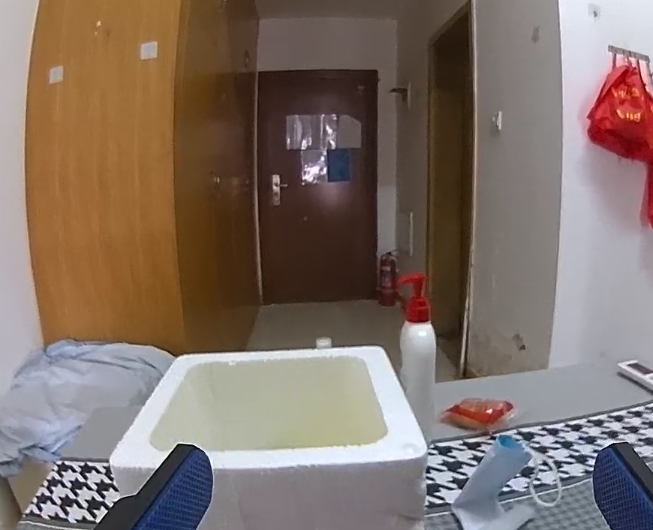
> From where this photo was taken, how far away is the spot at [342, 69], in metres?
From the lens, the spot at [342, 69] is about 3.835 metres away.
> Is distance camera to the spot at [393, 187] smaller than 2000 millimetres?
No.
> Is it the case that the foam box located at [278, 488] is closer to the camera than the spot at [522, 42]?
Yes.
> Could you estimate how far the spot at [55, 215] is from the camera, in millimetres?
The spot at [55, 215] is at a depth of 1422 millimetres.
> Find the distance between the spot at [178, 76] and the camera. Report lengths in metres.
From the lens, the spot at [178, 76] is about 1.422 metres away.
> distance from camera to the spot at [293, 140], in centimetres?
From the viewpoint of this photo, the spot at [293, 140] is 391.8 centimetres away.
